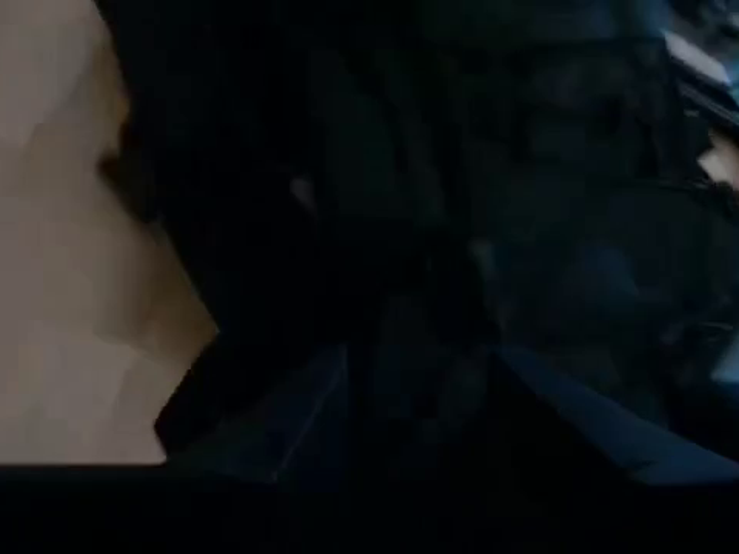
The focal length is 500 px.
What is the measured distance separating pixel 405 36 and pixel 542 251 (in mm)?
122

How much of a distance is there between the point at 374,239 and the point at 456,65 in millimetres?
101

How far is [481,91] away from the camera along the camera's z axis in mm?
245

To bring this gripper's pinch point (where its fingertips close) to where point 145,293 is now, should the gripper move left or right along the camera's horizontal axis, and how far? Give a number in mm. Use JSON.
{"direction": "left", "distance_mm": 110}

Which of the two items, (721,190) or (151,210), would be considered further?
(721,190)

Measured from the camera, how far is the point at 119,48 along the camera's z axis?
0.238 m

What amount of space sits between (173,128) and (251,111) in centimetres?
3.6

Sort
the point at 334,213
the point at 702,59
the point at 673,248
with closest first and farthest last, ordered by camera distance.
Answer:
the point at 334,213 < the point at 673,248 < the point at 702,59

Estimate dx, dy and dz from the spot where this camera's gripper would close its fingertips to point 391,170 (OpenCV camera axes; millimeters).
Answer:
(0, -66, 108)

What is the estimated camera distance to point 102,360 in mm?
203

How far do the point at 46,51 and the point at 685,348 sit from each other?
35.7 centimetres

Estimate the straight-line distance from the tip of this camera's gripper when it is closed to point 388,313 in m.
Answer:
0.084

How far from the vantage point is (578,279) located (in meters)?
0.248

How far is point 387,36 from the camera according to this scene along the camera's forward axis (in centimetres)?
23.3

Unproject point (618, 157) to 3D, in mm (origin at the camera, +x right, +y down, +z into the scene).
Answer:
(146, -70, 294)

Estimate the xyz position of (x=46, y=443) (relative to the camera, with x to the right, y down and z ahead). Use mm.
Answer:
(-120, 62, 182)

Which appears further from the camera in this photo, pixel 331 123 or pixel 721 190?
pixel 721 190

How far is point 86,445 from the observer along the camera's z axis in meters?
0.188

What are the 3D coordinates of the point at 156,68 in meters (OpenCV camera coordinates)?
(-0.100, -0.098, 0.232)

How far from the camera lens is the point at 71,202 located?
226 millimetres

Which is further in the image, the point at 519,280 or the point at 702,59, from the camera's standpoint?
the point at 702,59

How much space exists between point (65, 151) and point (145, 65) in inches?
2.22

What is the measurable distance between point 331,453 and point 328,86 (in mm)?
181

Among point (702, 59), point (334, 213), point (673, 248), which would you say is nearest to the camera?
point (334, 213)

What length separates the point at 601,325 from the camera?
237mm

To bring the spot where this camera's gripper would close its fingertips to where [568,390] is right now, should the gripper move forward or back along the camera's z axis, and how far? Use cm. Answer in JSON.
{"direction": "back", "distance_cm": 2.8}

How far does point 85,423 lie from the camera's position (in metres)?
0.191
